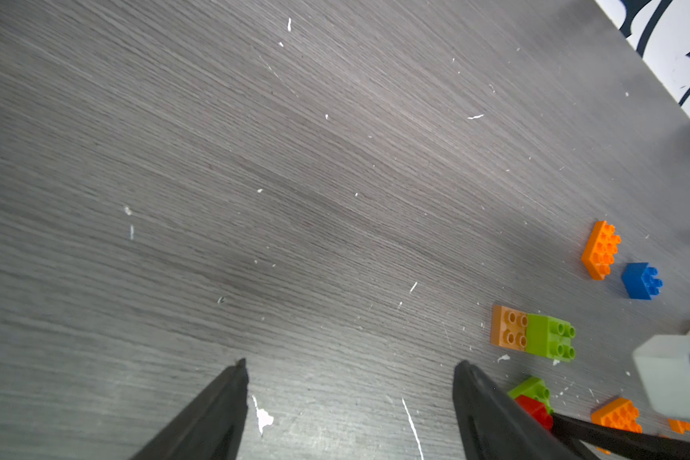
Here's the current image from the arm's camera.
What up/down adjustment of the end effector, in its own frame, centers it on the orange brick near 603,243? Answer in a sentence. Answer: The up/down offset of the orange brick near 603,243 from the tool axis, in gripper coordinates, is 6.5 cm down.
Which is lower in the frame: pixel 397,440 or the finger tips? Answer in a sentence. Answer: Pixel 397,440 is lower in the frame.
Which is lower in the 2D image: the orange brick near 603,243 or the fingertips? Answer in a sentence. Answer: In the 2D image, the fingertips appear lower than the orange brick near 603,243.
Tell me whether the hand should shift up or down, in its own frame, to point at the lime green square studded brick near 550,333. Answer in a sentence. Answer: For pointing at the lime green square studded brick near 550,333, the required vertical shift in the tool frame is down.
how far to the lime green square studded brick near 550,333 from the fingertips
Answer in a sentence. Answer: Measured at the fingertips, my distance to the lime green square studded brick near 550,333 is 21.9 cm.
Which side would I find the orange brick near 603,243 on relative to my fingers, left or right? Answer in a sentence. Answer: Compared with the jaws, the orange brick near 603,243 is off to the right.
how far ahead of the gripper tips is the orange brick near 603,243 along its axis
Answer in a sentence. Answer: Only counting the approach direction, the orange brick near 603,243 is forward of the fingertip plane by 20.9 cm.
